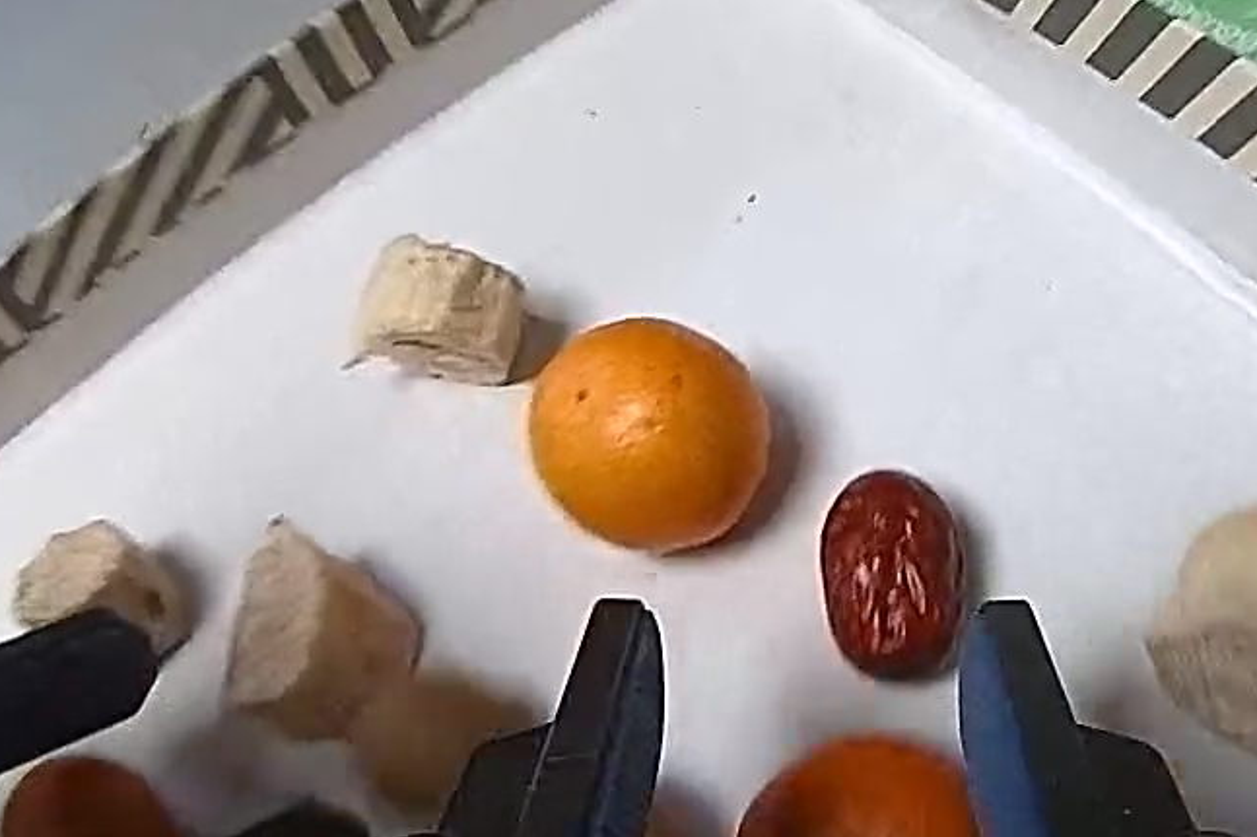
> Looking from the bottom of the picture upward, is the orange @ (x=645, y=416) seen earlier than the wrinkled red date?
no
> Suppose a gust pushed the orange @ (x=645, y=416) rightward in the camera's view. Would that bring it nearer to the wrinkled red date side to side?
yes
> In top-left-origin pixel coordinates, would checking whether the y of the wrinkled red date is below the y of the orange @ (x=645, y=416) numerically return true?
no
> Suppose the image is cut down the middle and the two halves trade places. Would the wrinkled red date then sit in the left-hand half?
yes
